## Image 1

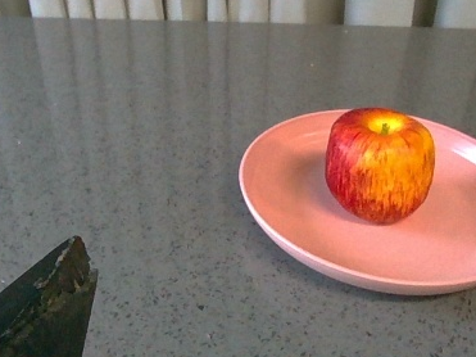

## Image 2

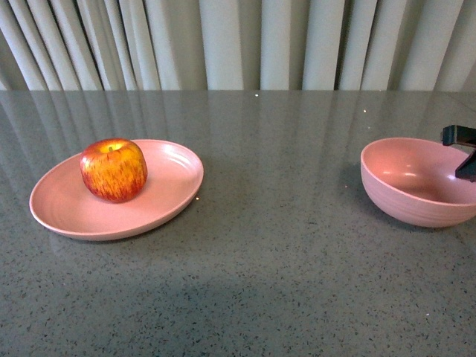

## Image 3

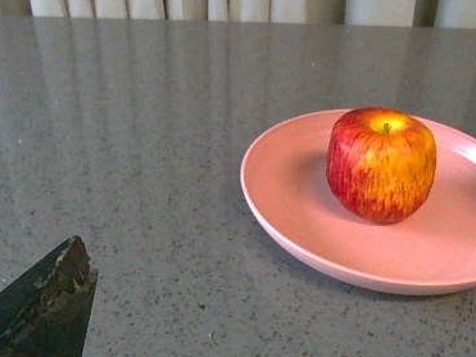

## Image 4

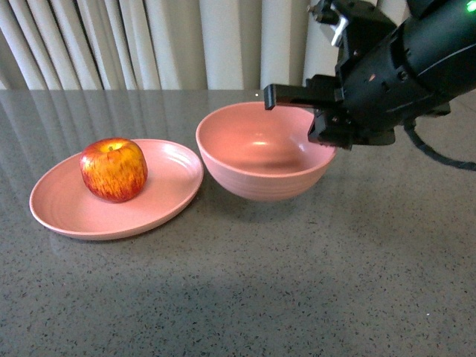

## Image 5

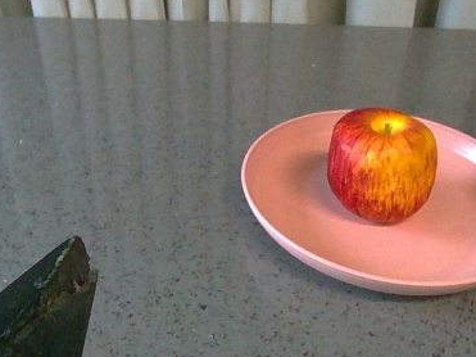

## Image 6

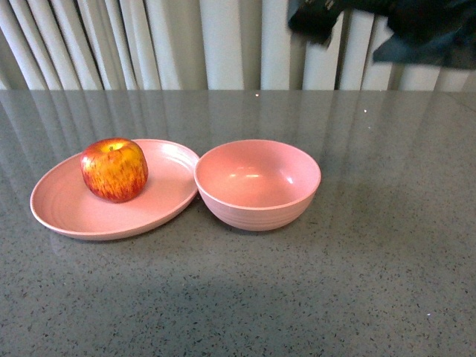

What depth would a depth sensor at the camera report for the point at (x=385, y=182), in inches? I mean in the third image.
About 12.1 inches from the camera.
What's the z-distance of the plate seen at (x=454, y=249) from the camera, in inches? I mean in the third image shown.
That's 12.6 inches.
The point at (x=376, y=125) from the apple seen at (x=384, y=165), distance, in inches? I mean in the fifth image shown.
Best guess: 1.3 inches.
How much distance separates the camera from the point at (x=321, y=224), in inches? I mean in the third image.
That's 13.4 inches.
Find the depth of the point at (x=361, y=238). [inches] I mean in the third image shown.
Close to 12.9 inches.
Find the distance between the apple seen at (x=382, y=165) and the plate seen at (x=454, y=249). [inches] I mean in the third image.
It comes to 2.9 inches.
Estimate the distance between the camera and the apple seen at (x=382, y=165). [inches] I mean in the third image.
Around 11.9 inches.
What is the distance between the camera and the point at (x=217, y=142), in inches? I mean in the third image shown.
Its depth is about 17.2 inches.
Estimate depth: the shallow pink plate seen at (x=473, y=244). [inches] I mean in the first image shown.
Maybe 12.7 inches.
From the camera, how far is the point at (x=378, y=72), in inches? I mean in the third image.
Depth: 22.5 inches.
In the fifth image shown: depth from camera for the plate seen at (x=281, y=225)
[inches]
12.9 inches from the camera.
